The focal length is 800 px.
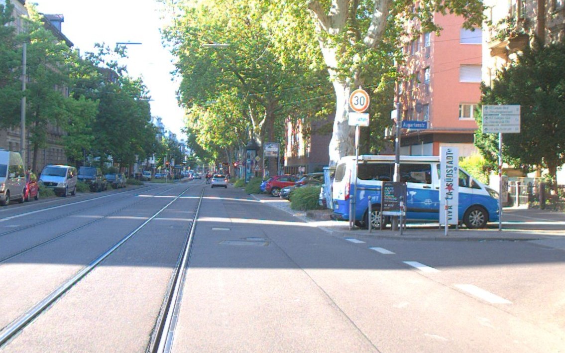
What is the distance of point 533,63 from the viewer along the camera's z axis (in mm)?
36846

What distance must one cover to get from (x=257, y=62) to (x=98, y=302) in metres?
54.2

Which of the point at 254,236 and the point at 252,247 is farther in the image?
the point at 254,236

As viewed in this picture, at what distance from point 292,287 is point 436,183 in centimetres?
1357

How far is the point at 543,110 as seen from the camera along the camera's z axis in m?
34.7

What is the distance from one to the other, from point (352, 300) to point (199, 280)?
2.72m

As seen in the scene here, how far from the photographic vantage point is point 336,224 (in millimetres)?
26078

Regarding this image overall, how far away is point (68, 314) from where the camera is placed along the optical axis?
851 centimetres

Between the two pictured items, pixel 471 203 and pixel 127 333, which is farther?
pixel 471 203

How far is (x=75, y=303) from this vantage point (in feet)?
30.8

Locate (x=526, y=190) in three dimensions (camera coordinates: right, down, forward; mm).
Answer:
(12348, 664, 41733)

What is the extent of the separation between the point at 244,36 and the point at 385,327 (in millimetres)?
57390

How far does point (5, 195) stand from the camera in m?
35.4

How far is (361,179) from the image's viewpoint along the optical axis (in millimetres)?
23235

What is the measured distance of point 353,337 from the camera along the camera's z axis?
7.62 metres

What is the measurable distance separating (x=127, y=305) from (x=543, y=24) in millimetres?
38204

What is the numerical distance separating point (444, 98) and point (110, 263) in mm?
52509

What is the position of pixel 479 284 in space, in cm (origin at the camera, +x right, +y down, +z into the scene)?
(274, 144, 1143)

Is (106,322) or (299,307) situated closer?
(106,322)

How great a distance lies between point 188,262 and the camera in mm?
13784

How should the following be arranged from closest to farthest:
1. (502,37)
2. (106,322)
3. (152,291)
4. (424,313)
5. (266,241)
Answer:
(106,322) < (424,313) < (152,291) < (266,241) < (502,37)

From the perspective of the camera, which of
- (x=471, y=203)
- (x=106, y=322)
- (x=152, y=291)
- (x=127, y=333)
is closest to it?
(x=127, y=333)

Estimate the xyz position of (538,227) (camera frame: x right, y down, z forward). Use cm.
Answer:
(724, 139, 2336)
